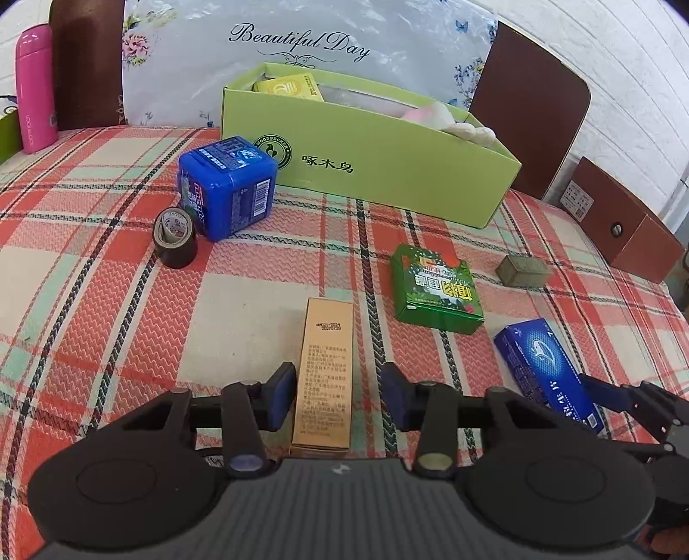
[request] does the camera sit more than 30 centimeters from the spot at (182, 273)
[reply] No
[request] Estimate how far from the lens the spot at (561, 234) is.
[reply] Approx. 37.6 centimeters
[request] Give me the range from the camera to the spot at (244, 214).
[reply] Approx. 21.9 centimeters
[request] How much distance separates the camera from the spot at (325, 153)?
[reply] Approx. 25.7 centimeters
